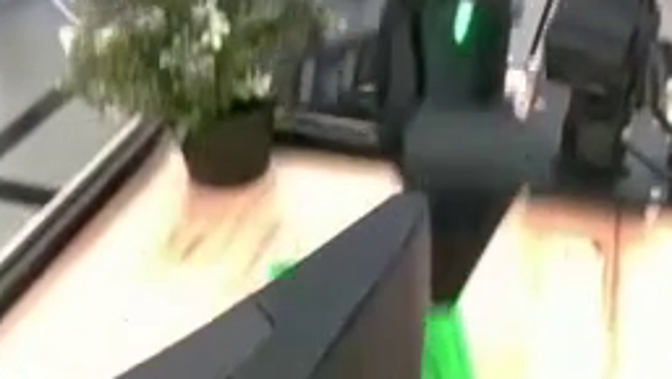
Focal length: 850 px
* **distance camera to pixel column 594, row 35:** 59 centimetres
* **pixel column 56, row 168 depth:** 217 centimetres
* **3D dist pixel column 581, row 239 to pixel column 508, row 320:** 11 centimetres
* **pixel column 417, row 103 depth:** 39 centimetres
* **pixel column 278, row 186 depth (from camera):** 72 centimetres
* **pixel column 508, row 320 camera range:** 59 centimetres
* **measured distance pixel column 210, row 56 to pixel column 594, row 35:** 27 centimetres
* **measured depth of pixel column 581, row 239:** 65 centimetres
